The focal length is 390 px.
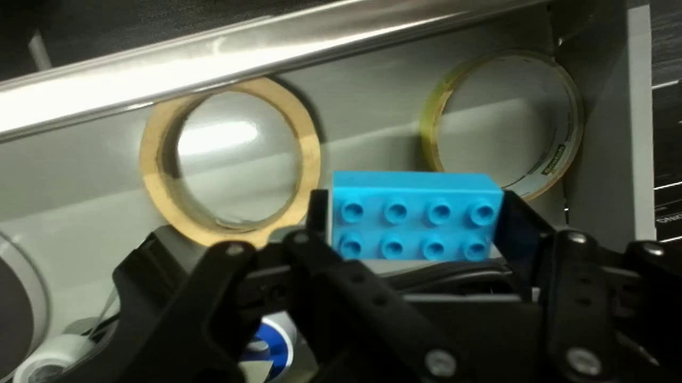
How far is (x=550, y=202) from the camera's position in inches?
11.03

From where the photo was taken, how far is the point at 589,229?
9.99 inches

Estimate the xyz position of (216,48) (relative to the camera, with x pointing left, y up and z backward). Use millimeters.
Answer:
(57, 65, -175)

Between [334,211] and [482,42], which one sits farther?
[482,42]

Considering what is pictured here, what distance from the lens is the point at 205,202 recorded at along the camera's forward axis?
0.289 metres

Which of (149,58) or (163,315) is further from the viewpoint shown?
(149,58)

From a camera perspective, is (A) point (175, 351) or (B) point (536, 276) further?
(B) point (536, 276)

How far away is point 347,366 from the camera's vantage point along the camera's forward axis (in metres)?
0.076

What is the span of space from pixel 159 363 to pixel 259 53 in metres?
0.139

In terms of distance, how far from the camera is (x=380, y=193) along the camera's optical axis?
0.491 ft

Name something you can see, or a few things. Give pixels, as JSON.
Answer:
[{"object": "clear tape roll", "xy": [503, 122]}]

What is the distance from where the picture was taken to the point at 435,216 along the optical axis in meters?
0.154

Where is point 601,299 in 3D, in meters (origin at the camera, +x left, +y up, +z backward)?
(-0.057, -0.024, -0.087)

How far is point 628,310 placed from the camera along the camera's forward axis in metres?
0.116

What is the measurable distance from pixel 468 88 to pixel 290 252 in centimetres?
19.8

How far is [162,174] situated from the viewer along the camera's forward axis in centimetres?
26.8

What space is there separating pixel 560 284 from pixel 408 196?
0.220 feet

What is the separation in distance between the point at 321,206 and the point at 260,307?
44mm
